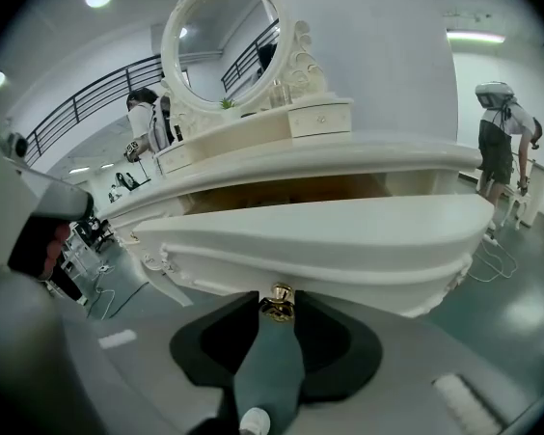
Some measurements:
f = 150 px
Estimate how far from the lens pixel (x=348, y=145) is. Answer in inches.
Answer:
4.8 inches
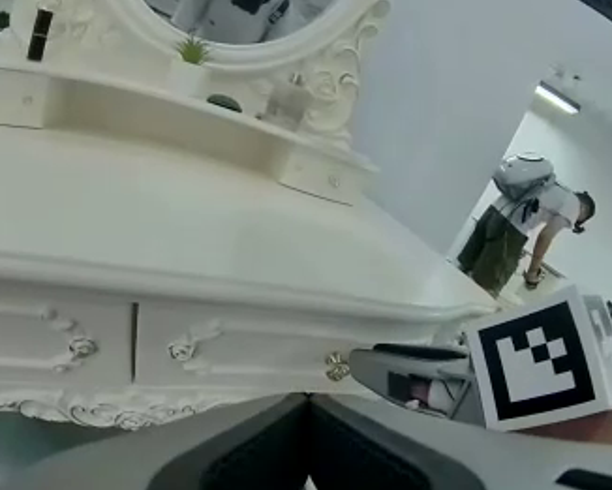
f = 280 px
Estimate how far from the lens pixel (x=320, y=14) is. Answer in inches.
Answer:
18.0 inches
